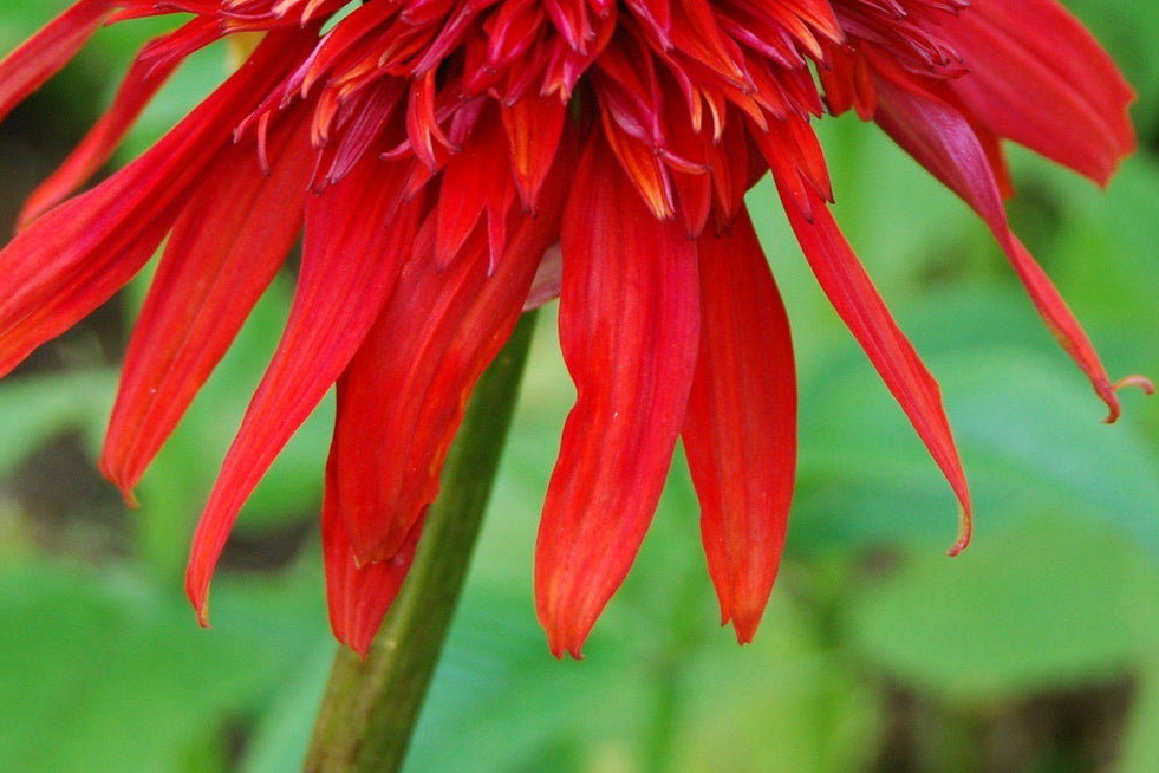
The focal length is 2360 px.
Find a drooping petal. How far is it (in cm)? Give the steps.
Pixel: (612, 390)
Opposite edges: (578, 655), (604, 141)
Size in the image = √((604 − 578)² + (655 − 141)²) = 515 px
True size ≈ 3.1 cm
Distance = focal length × true size / size in the image = 2360 × 3.1 / 515 = 14.2 cm
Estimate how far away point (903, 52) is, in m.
0.154
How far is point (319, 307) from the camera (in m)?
0.145
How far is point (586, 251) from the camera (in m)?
0.145
